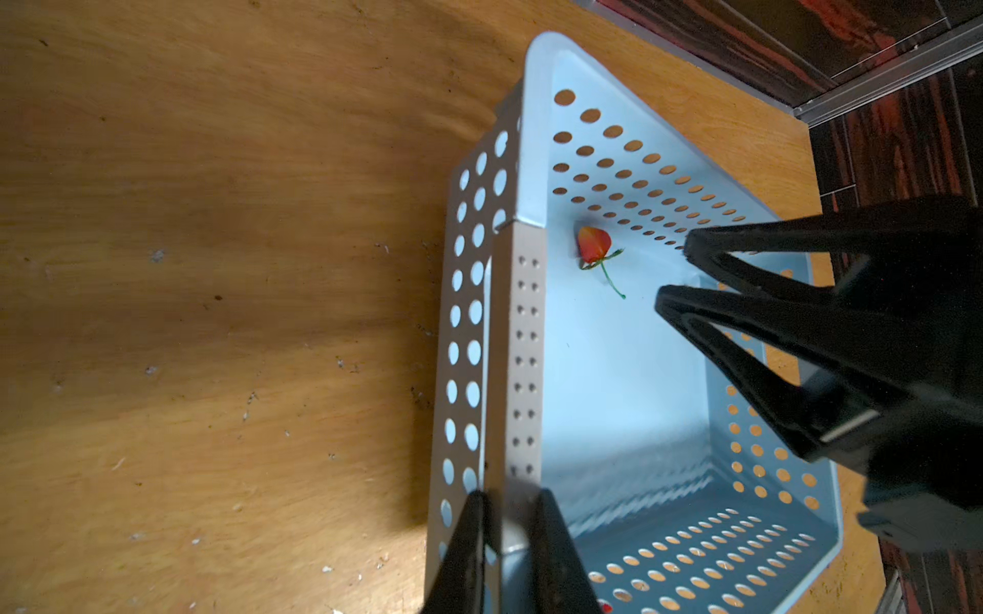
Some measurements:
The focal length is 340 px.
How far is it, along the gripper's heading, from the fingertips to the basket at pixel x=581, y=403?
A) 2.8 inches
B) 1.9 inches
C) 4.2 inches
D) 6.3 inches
C
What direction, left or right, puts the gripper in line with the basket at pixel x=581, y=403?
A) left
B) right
B
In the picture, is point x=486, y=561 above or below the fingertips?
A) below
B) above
A
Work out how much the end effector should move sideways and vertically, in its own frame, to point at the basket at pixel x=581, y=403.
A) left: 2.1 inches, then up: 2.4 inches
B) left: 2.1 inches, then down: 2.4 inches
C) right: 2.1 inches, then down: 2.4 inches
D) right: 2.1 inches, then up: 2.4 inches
C
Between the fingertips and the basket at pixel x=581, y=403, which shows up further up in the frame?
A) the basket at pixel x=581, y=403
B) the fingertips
A
